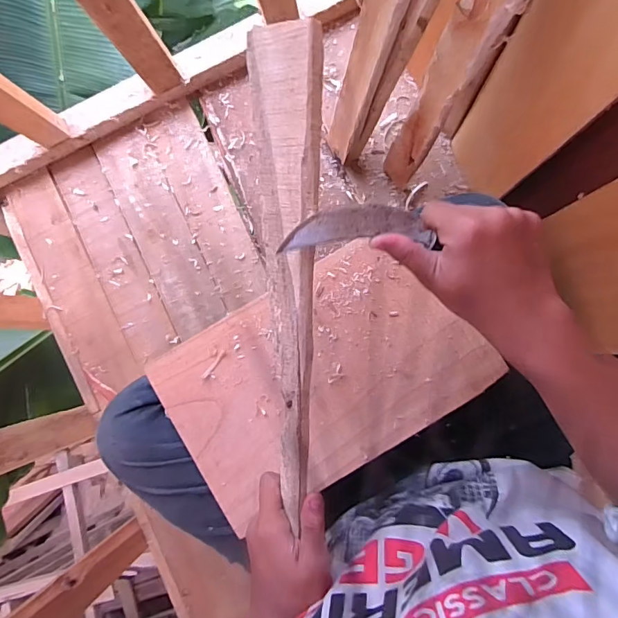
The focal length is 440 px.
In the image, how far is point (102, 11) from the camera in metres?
0.526

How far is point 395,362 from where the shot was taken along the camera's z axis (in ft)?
1.491

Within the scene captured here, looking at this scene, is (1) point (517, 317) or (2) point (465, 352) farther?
(2) point (465, 352)

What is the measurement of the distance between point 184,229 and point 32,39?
1.045m

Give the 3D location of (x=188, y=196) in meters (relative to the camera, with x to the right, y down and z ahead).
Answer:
(-0.199, -0.186, 0.722)

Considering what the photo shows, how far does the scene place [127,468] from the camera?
1.567 ft

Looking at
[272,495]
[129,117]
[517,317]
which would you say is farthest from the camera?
[129,117]

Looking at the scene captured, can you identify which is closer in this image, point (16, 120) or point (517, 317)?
point (517, 317)

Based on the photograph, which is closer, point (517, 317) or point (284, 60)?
point (284, 60)

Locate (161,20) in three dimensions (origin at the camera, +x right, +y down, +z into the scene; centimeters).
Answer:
(-39.2, -76.4, 115.9)

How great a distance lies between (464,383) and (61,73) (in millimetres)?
1413

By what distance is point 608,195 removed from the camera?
1.268 ft

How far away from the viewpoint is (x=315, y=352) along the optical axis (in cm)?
46.2

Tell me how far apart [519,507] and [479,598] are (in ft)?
0.596

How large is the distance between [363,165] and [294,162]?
0.441 m

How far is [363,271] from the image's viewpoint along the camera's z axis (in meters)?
0.464

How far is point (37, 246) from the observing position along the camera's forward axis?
2.422 ft

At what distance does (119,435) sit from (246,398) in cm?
14.7

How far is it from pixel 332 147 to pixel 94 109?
39.0 cm

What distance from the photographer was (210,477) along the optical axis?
1.494 ft

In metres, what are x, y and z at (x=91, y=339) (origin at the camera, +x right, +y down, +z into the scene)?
(-0.363, 0.050, 0.732)

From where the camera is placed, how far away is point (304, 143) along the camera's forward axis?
272 millimetres

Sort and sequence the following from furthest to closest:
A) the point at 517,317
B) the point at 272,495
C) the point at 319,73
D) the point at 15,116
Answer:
the point at 15,116 > the point at 272,495 > the point at 517,317 > the point at 319,73
